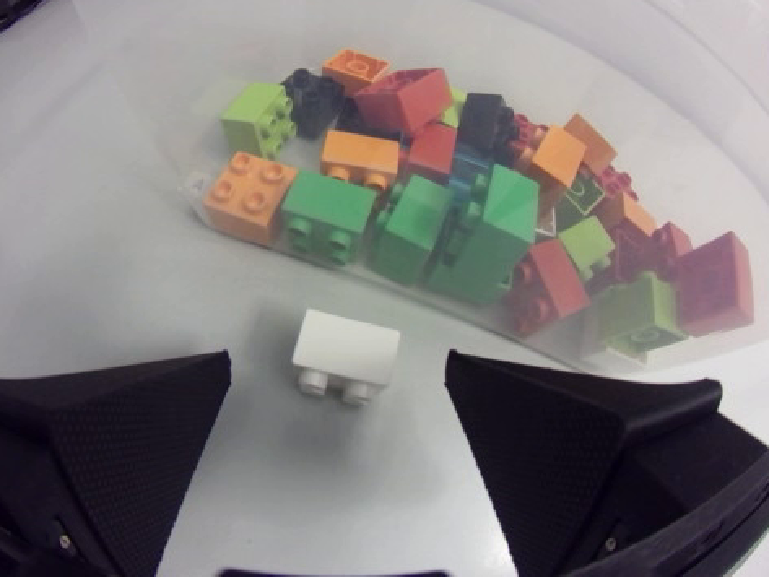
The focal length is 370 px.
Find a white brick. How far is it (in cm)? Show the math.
Location: (345, 350)
Edges: (295, 348), (391, 371)
Size in pixels = sqrt((391 - 295)^2 + (371 - 348)^2) = 99 px
Real size ≈ 3.1 cm
Distance = focal length * real size / size in pixels = 370 * 3.1 / 99 = 11.6 cm
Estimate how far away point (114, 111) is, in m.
0.20
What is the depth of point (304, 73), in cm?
6.9
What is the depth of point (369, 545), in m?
0.11
